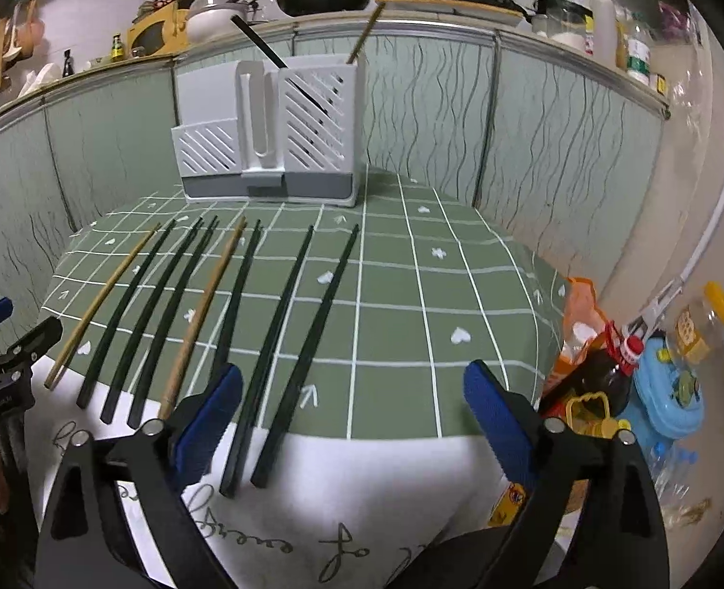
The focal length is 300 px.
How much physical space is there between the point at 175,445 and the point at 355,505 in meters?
0.089

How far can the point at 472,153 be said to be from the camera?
21.57 inches

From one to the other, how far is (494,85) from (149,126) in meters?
0.921

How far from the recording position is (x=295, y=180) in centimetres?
31.6

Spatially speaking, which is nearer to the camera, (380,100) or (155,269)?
(155,269)

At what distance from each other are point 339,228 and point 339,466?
0.225 metres

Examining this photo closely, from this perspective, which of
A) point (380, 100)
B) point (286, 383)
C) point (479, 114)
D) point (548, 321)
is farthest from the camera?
point (380, 100)

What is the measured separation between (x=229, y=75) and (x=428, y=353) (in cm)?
35.6

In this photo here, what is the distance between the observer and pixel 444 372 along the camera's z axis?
0.568 feet

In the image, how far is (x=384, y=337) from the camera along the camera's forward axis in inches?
7.59

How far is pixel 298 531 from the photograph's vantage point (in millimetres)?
98

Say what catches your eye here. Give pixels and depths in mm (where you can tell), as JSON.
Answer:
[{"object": "green checked cloth", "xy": [402, 294], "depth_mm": 225}, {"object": "blue toy", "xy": [666, 394]}, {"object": "white printed cloth", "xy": [355, 510], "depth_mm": 110}]

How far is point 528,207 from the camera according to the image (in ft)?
1.850

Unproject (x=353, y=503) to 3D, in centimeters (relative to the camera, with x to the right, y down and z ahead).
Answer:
(-0.3, 9.8, 11.2)

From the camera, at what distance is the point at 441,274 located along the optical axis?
0.811ft

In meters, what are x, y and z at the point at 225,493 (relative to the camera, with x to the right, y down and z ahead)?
(-0.066, 0.098, 0.109)

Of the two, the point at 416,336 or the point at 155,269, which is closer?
the point at 416,336

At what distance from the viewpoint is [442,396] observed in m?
0.160
